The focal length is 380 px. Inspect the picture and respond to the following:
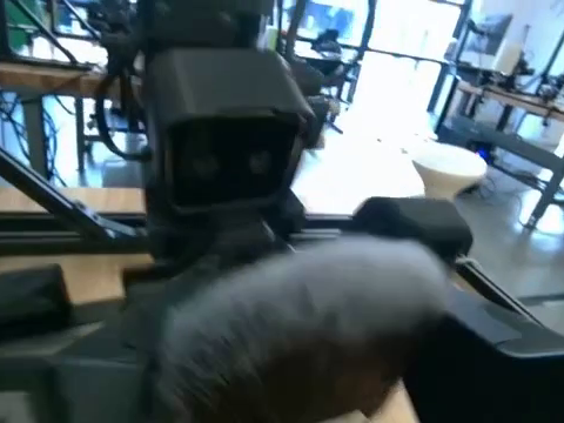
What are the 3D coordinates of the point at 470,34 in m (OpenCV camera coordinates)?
(1.826, -1.717, 3.738)

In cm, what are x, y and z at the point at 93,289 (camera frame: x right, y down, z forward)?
(-20.8, 8.6, 41.2)

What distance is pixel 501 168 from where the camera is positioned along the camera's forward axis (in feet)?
10.77

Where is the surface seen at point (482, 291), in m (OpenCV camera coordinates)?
(0.277, 0.112, 0.541)

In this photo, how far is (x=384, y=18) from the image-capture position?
4.51m

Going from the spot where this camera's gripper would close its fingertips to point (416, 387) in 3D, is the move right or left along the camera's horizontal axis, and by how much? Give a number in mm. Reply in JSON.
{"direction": "right", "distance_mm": 24}

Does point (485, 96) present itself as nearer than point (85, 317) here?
No

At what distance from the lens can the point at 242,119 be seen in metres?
0.11

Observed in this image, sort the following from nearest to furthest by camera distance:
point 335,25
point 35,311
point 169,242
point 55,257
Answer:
point 35,311 → point 169,242 → point 55,257 → point 335,25

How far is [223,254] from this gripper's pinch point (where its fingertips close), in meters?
0.04

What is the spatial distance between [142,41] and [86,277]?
0.34 m

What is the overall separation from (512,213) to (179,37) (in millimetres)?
3508

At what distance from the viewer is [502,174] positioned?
332.7cm

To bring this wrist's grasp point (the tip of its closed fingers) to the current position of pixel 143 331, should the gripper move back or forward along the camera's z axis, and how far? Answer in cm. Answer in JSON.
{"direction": "back", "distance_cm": 4.7}

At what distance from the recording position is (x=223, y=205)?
0.14 m

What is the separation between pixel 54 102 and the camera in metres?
1.41

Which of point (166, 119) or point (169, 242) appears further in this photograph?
point (169, 242)

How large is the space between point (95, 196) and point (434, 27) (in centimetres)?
499.7

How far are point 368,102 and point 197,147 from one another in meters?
5.17

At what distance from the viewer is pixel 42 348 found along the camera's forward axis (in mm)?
107

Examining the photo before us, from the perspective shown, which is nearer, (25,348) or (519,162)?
(25,348)

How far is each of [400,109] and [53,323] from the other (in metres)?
5.27

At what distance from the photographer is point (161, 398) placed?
0.06 metres

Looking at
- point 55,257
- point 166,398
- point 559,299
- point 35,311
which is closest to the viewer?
point 166,398

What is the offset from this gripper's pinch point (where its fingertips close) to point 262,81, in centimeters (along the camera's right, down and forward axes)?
(-1.2, -5.7, 0.7)

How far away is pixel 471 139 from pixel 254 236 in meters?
3.50

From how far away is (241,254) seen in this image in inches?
5.49
